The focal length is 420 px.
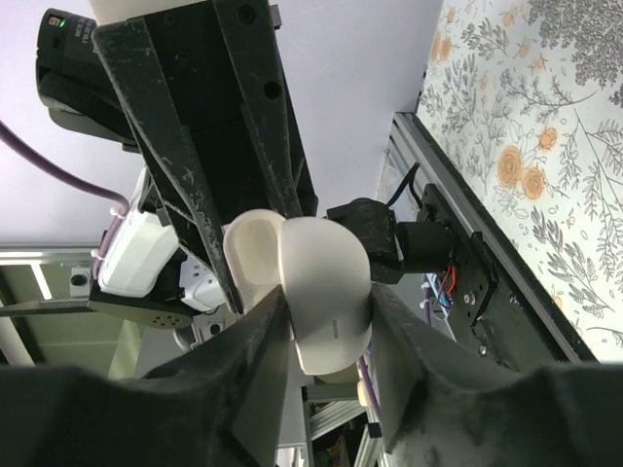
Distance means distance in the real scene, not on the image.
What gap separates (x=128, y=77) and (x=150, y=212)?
20.0 centimetres

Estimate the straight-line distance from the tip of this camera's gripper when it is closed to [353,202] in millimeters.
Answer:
337

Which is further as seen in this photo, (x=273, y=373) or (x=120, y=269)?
(x=120, y=269)

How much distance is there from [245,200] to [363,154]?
1.926 ft

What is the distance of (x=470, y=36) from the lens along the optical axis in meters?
0.47

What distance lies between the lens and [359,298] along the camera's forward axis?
0.418ft

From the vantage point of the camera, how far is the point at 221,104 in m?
0.20

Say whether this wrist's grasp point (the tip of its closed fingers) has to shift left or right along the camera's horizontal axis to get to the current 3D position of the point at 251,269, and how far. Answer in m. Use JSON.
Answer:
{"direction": "left", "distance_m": 0.027}

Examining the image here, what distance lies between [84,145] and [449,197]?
58.7 cm

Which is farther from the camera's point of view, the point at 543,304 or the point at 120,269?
the point at 120,269

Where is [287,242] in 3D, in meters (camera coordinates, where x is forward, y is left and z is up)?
(0.126, 0.007, -0.003)

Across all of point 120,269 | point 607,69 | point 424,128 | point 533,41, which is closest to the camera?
point 607,69

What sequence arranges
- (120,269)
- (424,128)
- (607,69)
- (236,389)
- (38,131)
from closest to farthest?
(236,389) < (607,69) < (120,269) < (424,128) < (38,131)

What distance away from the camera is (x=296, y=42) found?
63.9cm

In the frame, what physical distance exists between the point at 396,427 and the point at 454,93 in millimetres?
490

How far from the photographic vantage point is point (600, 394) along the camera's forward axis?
0.03m

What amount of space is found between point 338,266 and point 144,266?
0.36 meters

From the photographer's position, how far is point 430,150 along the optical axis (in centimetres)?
57.7

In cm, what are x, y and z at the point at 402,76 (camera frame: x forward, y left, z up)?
(68.7, -15.0, 25.9)

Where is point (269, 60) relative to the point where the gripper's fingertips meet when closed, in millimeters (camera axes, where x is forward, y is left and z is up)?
(29, 25, 92)

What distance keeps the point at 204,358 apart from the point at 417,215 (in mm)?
560

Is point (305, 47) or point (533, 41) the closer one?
point (533, 41)

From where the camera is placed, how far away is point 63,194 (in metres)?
0.76

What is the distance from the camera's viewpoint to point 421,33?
646 millimetres

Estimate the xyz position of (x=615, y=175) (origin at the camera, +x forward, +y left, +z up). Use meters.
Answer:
(0.272, -0.205, 0.039)

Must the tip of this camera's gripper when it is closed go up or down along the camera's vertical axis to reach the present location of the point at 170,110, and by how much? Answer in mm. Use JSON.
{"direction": "up", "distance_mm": 70}

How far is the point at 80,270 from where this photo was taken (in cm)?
83.5
